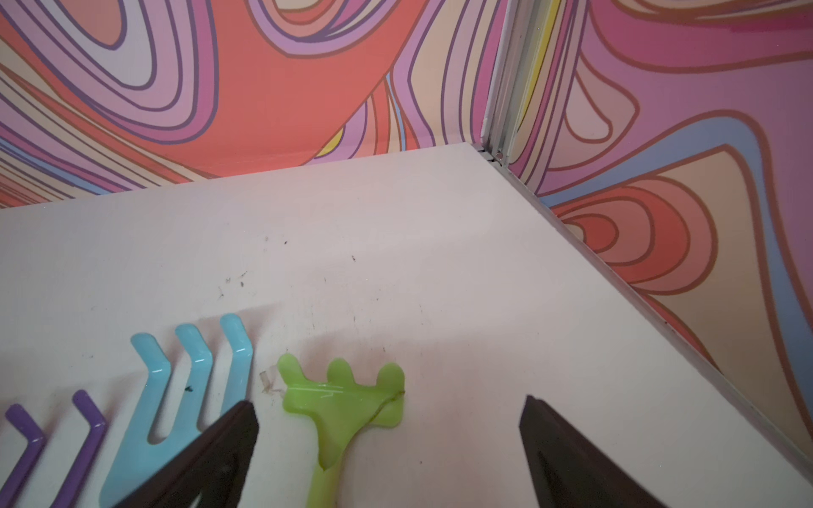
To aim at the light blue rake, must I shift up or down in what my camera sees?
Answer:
down
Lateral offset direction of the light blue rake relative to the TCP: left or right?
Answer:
left
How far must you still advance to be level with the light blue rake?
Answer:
0.025 m
